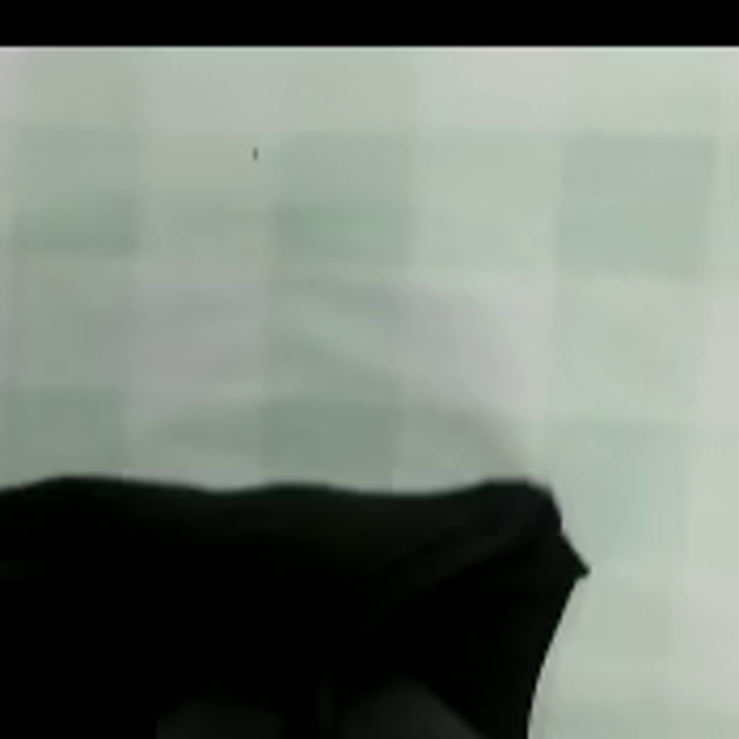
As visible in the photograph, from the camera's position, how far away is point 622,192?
26.4 centimetres

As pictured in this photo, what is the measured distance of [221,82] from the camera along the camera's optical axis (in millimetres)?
274

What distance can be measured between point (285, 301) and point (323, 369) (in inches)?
0.84

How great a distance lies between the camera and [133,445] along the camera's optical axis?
26.0 centimetres

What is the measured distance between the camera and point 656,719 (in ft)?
0.85

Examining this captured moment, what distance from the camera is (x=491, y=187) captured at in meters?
0.27

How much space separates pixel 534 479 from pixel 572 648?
4.6 cm

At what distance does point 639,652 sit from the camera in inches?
10.20

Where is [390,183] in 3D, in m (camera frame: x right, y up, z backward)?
(0.005, 0.050, -0.268)

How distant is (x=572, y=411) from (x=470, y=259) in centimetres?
4.9

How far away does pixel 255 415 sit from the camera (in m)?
0.26

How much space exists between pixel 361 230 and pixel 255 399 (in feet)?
0.18

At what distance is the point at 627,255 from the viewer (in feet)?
0.86

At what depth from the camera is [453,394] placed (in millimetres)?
264

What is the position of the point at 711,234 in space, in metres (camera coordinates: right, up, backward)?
(0.088, 0.034, -0.262)

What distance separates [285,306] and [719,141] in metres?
0.12

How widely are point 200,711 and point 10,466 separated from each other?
0.14 metres

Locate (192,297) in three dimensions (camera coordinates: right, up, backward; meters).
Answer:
(-0.049, 0.020, -0.265)
